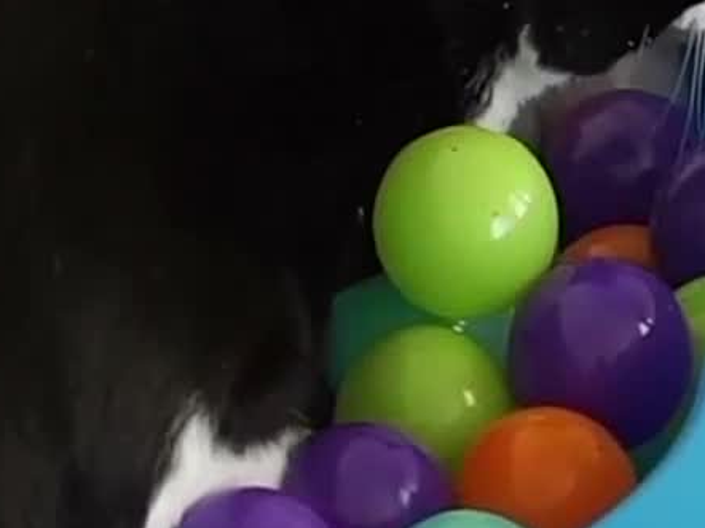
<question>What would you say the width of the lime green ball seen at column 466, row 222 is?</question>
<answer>Approximately 0.06 m.</answer>
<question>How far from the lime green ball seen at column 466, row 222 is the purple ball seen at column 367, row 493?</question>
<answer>About 0.11 m, straight-line.</answer>
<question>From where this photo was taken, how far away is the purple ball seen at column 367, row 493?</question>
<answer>Close to 1.18 m.</answer>
